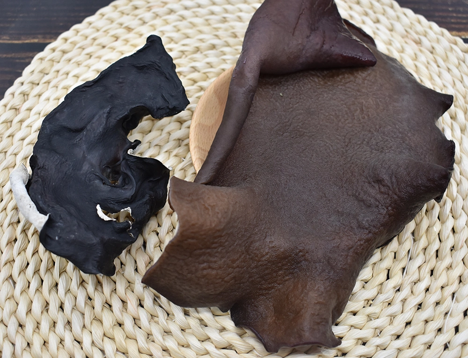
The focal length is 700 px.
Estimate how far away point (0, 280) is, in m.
0.237
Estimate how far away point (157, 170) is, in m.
0.231
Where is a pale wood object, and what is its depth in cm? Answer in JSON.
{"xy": [208, 117], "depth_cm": 24.8}
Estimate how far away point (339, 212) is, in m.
0.220
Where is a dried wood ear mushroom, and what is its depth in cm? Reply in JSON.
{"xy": [103, 160], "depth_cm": 22.7}
